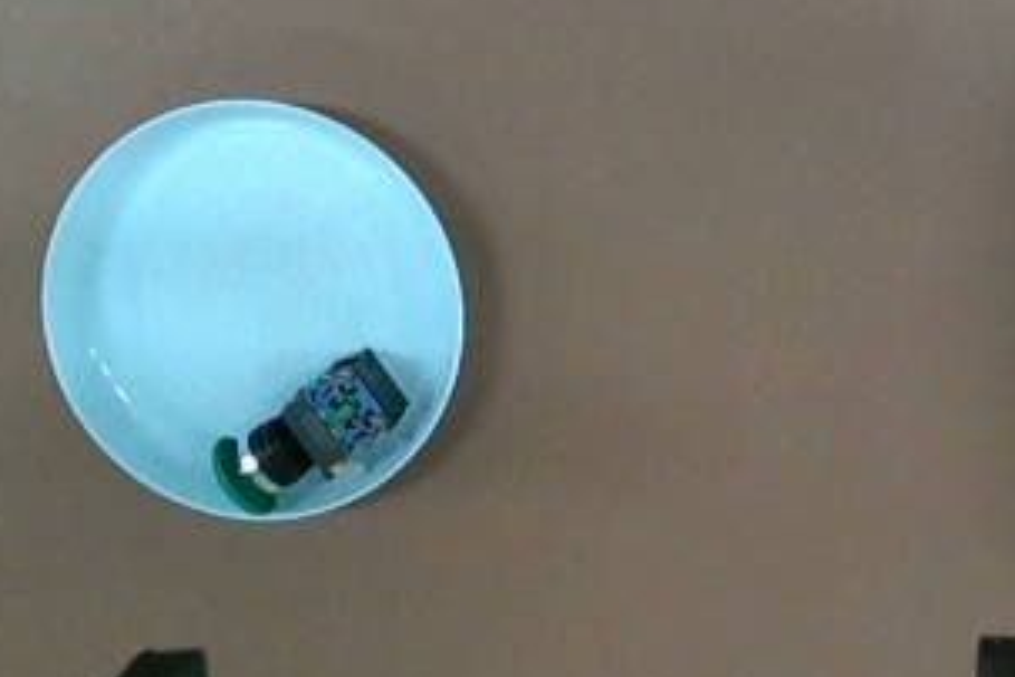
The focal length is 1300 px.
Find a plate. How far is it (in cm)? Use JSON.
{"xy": [246, 242], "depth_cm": 57.0}
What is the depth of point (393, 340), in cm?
57.1
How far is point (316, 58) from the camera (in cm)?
56.2
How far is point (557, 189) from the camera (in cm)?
56.3
